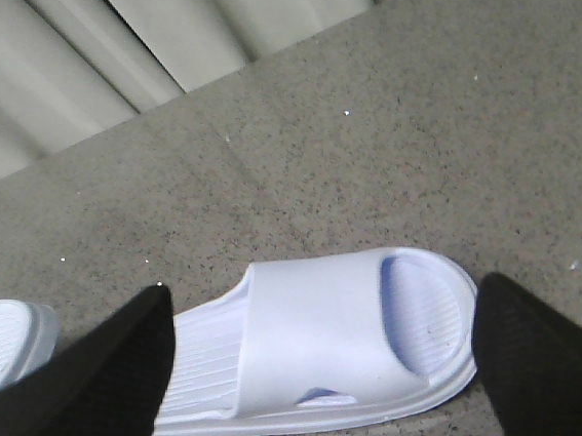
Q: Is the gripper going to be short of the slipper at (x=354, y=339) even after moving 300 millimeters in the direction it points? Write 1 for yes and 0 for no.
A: 0
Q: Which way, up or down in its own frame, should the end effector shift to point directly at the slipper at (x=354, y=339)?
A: down
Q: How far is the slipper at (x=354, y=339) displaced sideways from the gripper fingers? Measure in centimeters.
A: 1.6 centimeters right
